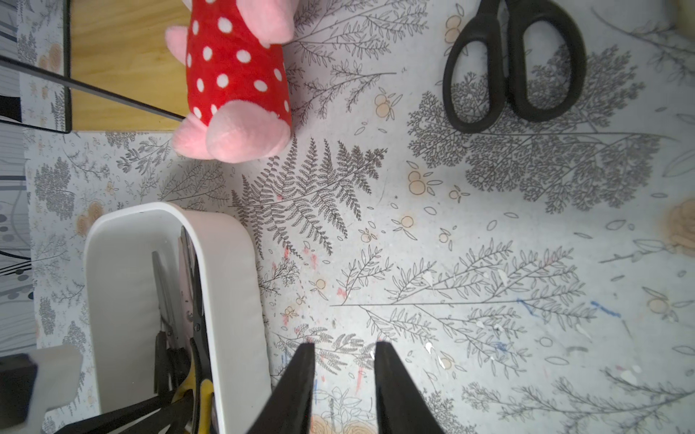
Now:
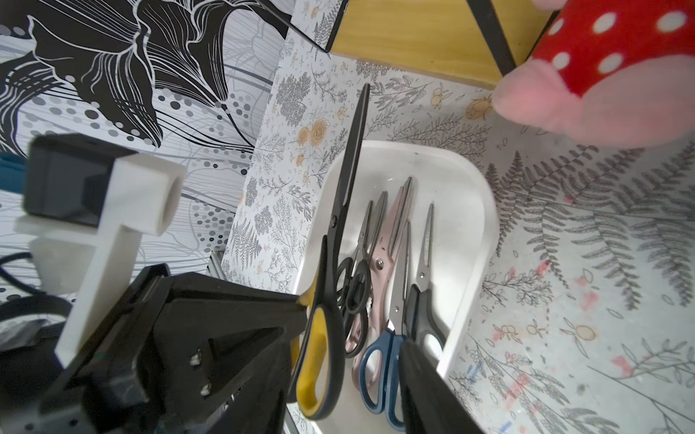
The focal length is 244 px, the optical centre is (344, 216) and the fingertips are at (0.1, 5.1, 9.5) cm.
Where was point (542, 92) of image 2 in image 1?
[197, 136]
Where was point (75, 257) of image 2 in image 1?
out of view
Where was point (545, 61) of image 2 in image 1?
[192, 114]
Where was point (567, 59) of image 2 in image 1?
[199, 110]
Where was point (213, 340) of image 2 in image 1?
out of view
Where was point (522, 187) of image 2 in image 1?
[255, 200]
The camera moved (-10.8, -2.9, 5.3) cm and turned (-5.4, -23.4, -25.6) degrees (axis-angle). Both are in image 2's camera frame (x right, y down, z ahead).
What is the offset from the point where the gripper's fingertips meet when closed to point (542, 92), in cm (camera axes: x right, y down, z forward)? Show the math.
In image 1: (197, 136)
Lens distortion: small
Without the rotation = (197, 136) rotated by (5.4, 23.4, 25.6) degrees = (353, 89)
Parallax in x = 353 − 542 = -189 px
Pixels from centre = 353 − 344 = 9 px
Depth = (focal length × move right − pixels from centre × move ahead) / parallax = (244 × (-10.8) − 9 × 5.3) / (-189) = (-2635.2 − 47.7) / (-189) = -2682.9 / (-189) = 14.2 cm
Right of the camera ≈ 11.6 cm
Down from the camera ≈ -6.8 cm
From the fingertips = (right, down, depth) − fingertips = (11.6, -6.8, 14.2) − (0.1, 5.1, 9.5) = (11.5, -11.9, 4.7) cm
Between the fingers? no
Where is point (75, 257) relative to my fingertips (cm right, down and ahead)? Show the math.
In image 1: out of view, so can't triangulate
Estimated depth ≈ 11.1 cm
Right of the camera ≈ -12.3 cm
Down from the camera ≈ 1.7 cm
From the fingertips = (right, down, depth) − fingertips = (-12.3, 1.7, 11.1) − (0.1, 5.1, 9.5) = (-12.4, -3.4, 1.6) cm
Between the fingers? no
